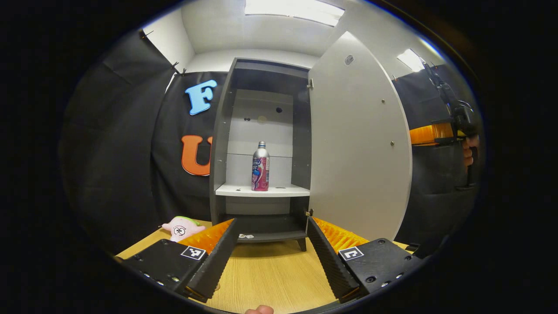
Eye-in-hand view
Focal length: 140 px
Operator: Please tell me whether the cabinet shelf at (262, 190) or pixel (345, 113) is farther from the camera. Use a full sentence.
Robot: Measured from the camera, the farther of the cabinet shelf at (262, 190) and pixel (345, 113) is the cabinet shelf at (262, 190).
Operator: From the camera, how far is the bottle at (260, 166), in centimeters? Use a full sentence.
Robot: From where the picture was taken, the bottle at (260, 166) is about 47.8cm away.
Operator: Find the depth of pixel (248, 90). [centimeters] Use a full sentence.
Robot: Pixel (248, 90) sits 73.8cm from the camera.
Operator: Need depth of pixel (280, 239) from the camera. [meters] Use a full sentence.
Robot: The range from the camera to pixel (280, 239) is 0.432m.
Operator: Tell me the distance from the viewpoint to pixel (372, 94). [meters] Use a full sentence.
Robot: The distance between the lens and pixel (372, 94) is 0.240m.
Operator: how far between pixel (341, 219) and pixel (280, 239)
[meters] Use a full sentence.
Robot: The real-world distance between pixel (341, 219) and pixel (280, 239) is approximately 0.247m.
